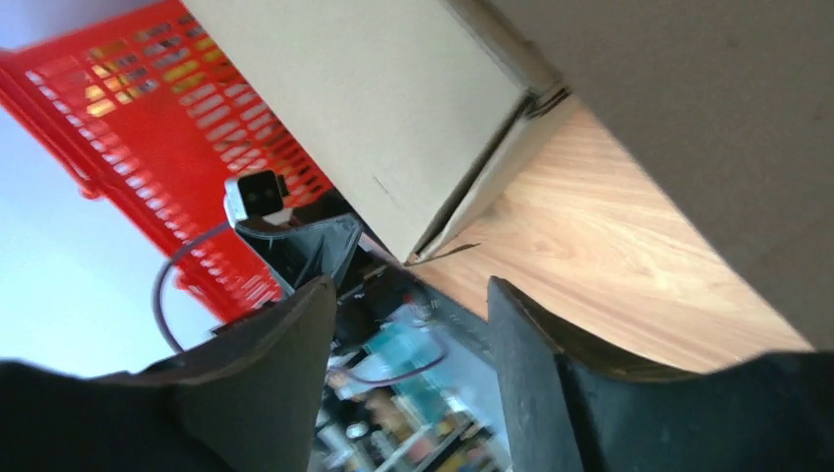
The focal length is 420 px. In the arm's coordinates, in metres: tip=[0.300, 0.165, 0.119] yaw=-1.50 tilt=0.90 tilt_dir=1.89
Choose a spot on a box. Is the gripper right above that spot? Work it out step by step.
Box: pixel (403, 88)
Going straight down, the gripper lands at: (588, 138)
Error right in the picture ≈ -0.044 m
Error up in the picture ≈ 0.035 m
Picture right, in the arm's axes = (cos(yaw), sin(yaw)) = (cos(-1.50), sin(-1.50)) = (0.071, -0.997)
Picture up, in the arm's axes = (-sin(yaw), cos(yaw)) = (0.997, 0.071)
Move = error right · picture right + error up · picture up = -0.044 · (0.071, -0.997) + 0.035 · (0.997, 0.071) = (0.032, 0.046) m
Target = tip + move = (0.300, 0.165) + (0.032, 0.046) = (0.332, 0.211) m
Distance to move = √(0.032² + 0.046²) = 0.056 m
Lined up (within 0.02 m)? 0.056 ≥ 0.02, so no
